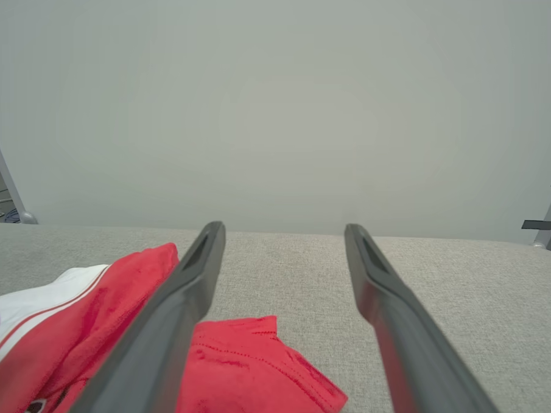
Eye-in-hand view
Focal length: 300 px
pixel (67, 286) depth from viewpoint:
9.8in
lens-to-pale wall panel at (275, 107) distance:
21.3in
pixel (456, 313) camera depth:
10.8in
